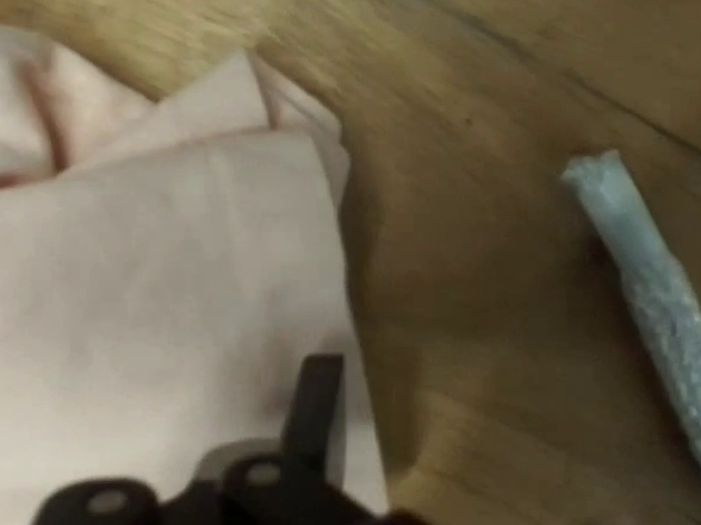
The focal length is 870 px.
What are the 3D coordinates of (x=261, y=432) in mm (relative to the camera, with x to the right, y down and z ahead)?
(-17, 33, 170)

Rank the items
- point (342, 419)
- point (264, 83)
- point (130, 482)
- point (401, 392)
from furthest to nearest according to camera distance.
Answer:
point (401, 392) > point (264, 83) > point (342, 419) > point (130, 482)

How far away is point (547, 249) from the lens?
195 mm

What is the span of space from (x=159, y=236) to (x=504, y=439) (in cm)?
9.6

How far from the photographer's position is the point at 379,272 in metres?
0.198

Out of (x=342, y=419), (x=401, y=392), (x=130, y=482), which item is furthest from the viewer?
(x=401, y=392)

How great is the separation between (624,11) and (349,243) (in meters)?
0.078

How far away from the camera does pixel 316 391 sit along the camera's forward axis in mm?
140

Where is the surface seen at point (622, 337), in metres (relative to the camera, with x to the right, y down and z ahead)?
(0.063, 0.017, 0.199)

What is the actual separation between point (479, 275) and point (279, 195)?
5.5 cm

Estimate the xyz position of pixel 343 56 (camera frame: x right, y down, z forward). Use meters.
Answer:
(-0.001, -0.044, 0.188)

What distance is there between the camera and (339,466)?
14.6 centimetres

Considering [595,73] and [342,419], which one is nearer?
[342,419]

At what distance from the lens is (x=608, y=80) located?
0.187 metres

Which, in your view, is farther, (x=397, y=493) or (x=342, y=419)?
(x=397, y=493)

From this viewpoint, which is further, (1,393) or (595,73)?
(595,73)

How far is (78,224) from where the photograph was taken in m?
0.157

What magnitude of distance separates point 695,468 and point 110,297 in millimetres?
140

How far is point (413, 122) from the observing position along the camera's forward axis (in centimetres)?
19.0

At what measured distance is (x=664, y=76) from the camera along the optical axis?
186 millimetres

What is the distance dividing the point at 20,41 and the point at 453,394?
0.384 ft

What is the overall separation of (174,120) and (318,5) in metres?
0.042

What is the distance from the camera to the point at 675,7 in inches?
7.20
